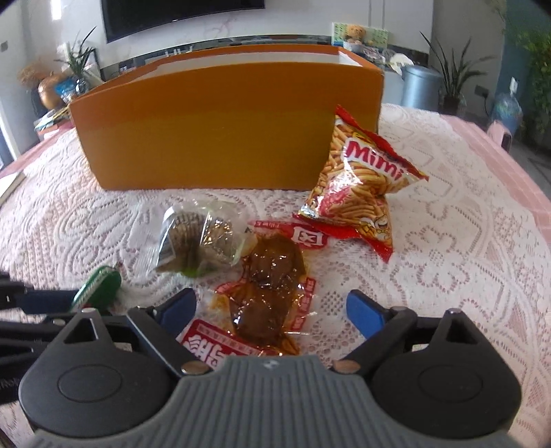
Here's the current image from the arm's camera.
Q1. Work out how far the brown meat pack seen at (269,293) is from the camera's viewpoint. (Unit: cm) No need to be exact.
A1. 15

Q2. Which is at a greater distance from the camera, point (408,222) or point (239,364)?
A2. point (408,222)

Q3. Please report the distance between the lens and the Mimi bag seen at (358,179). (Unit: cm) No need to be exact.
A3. 16

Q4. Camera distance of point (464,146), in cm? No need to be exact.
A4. 32

